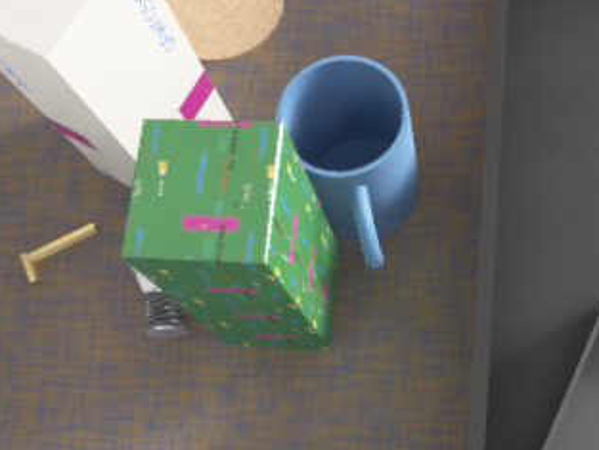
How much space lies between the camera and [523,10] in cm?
62.0

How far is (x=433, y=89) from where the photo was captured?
615 mm

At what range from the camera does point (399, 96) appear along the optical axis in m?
0.510

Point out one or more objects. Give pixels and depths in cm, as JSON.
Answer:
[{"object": "coaster", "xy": [224, 0], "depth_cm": 66.5}, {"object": "mug", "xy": [349, 135], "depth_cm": 60.2}, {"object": "hex key", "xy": [50, 249], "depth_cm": 61.9}]

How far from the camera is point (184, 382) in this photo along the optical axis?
576mm

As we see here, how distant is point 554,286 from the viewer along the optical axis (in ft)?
1.802

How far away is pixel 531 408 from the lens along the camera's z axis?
52.6cm
